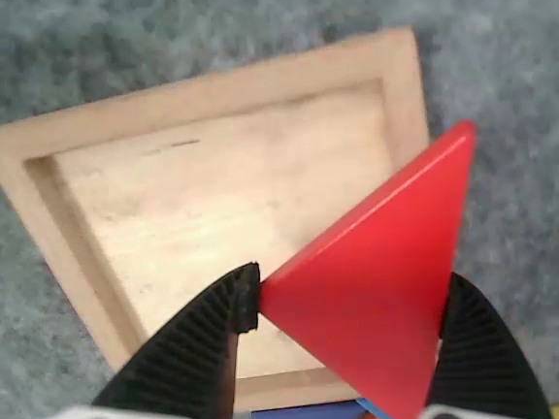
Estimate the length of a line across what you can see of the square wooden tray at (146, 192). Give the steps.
Real span ≈ 13.0 cm
Edge pixels: (45, 256), (412, 36)
Apparent span = √((412 − 45)² + (256 − 36)²) = 428 px
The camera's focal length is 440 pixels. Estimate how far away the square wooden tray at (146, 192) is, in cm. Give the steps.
Distance from the camera = focal length × real span / apparent span = 440 × 13.0 / 428 = 13.4 cm
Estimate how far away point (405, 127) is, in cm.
11.9
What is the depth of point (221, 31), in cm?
12.1
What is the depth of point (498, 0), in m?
0.116
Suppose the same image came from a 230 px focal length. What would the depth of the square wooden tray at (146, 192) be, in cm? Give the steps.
Distance from the camera = focal length × real span / apparent span = 230 × 13.0 / 428 = 7.0 cm
